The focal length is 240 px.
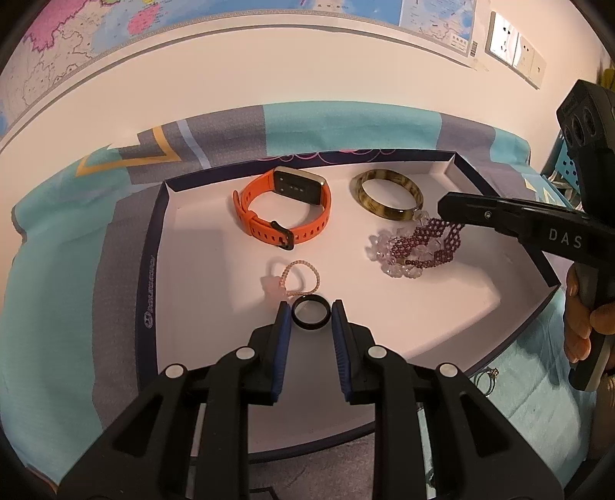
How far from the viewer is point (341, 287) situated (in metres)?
0.144

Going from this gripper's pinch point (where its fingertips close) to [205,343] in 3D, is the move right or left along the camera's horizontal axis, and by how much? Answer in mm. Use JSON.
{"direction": "left", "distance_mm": 59}

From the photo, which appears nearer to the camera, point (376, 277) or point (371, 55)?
point (376, 277)

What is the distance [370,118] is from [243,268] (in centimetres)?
23.1

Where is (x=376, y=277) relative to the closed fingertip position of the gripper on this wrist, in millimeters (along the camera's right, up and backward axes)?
(44, 15, -19)

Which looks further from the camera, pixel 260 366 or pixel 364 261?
pixel 364 261

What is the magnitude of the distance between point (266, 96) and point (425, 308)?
0.252 m

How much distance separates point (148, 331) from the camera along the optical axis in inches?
3.73

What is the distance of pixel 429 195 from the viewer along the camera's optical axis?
0.682ft

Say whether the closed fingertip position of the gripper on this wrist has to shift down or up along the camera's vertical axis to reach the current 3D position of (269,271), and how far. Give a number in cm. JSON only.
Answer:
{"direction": "up", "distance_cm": 2.0}

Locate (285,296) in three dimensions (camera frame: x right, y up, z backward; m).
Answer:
(-0.014, -0.029, -0.137)

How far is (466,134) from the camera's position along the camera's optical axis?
0.982 feet

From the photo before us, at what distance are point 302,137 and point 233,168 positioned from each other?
0.109m

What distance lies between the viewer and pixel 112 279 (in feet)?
0.432

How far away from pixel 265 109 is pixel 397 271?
0.678ft

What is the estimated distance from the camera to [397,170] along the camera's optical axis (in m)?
0.217

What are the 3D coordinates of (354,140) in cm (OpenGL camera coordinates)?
(5.5, 13.1, -26.5)

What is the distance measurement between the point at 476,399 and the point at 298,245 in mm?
137

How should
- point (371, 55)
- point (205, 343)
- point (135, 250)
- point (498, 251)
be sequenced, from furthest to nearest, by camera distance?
point (371, 55), point (498, 251), point (135, 250), point (205, 343)

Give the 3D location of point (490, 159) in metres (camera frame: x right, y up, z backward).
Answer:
(0.361, 0.177, -0.345)

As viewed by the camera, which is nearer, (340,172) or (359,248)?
(359,248)

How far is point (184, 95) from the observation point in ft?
0.607

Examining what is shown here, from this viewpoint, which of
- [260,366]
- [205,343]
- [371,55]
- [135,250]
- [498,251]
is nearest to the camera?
[260,366]

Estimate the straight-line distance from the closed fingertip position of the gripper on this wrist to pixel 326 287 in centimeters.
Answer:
2.0

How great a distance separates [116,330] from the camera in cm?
11.0

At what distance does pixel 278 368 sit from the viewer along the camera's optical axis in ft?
0.248

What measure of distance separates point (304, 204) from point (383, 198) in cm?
7.0
